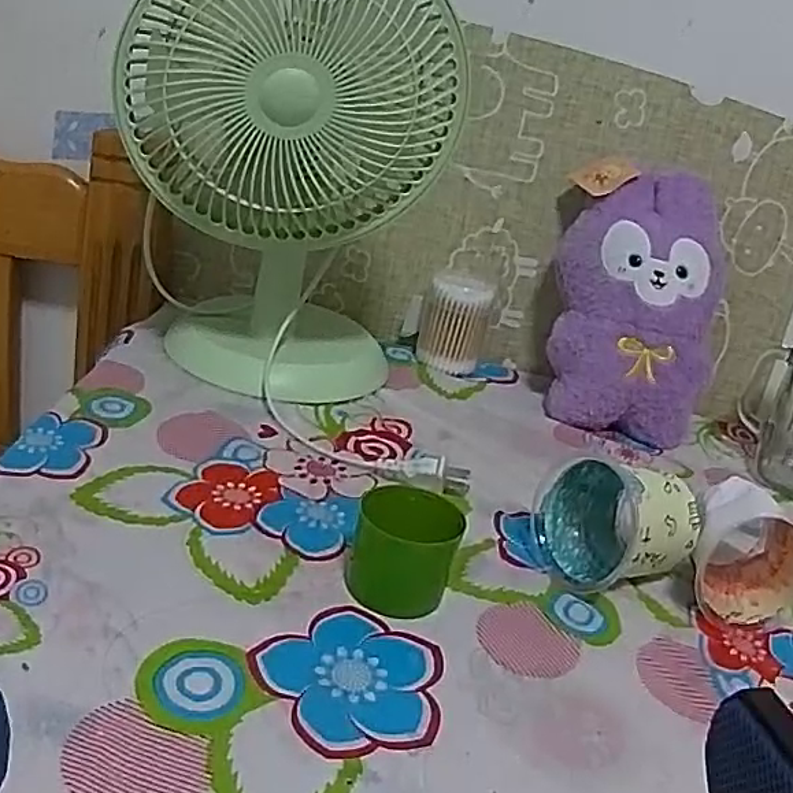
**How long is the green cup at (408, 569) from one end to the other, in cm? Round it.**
Best guess, 7cm.

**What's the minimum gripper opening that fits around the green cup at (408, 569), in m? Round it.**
roughly 0.05m

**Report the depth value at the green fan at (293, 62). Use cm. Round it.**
Somewhere near 45cm.

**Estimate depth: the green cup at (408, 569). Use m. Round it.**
It's 0.39m away.

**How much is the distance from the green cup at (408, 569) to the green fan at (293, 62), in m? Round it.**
0.29m

